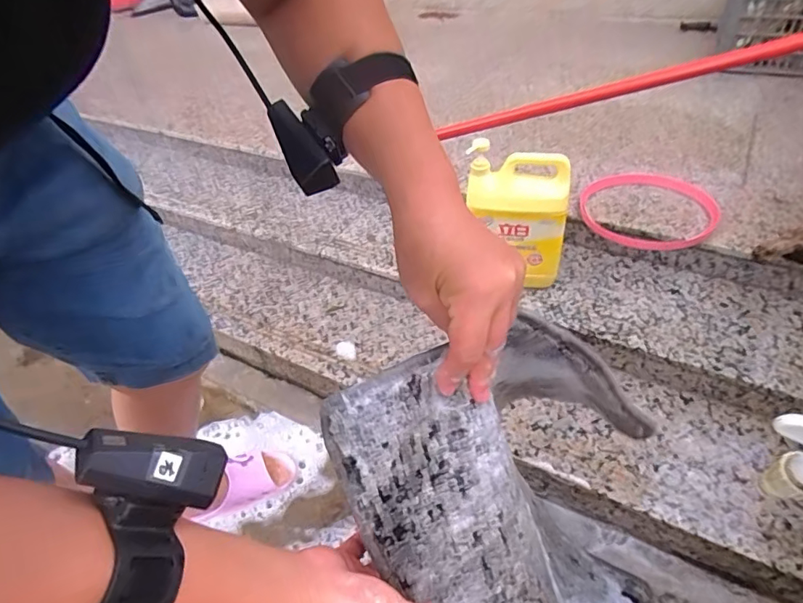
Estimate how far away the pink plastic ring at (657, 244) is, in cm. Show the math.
Edge pixels: (579, 196), (720, 219)
True size ≈ 29.5 cm
Size in pixels = √((720 - 579)² + (219 - 196)²) = 143 px
Focal length ≈ 510 px
Distance = focal length · true size / size in pixels = 510 · 29.5 / 143 = 105.2 cm
